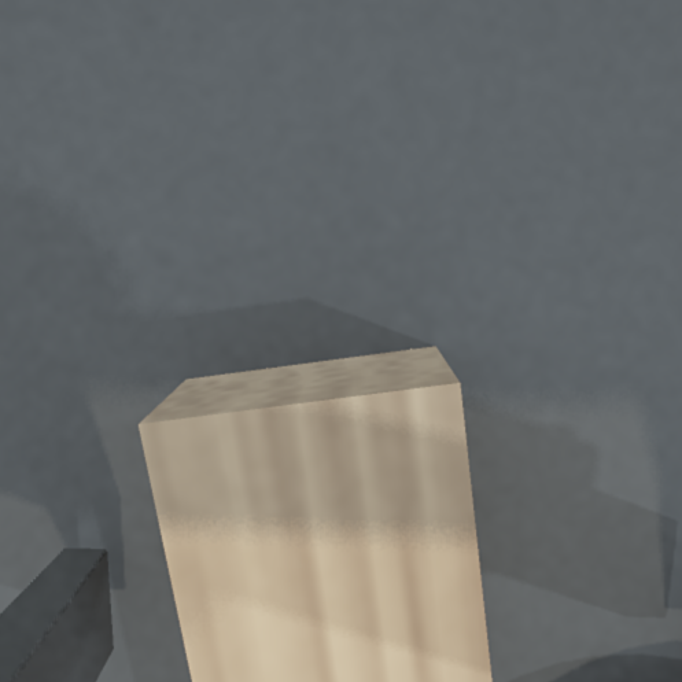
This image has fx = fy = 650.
Which is farther away in this picture, the block @ (325, 550) or the spot at pixel (520, 513)? Answer in a sentence.
Depth comparison of the block @ (325, 550) and the spot at pixel (520, 513): the farther is the spot at pixel (520, 513).
Which is farther away in this picture, the spot at pixel (227, 513) or the spot at pixel (114, 460)? Answer in a sentence.
Depth comparison of the spot at pixel (227, 513) and the spot at pixel (114, 460): the farther is the spot at pixel (114, 460).
Between the spot at pixel (114, 460) and the block @ (325, 550), how far is it? Answer in a sentence.
The 3D distance between the block @ (325, 550) and the spot at pixel (114, 460) comes to 4.4 centimeters.
Find the depth of the spot at pixel (288, 62). Answer in a sentence.
The spot at pixel (288, 62) lies at roughly 9.6 centimeters from the camera.
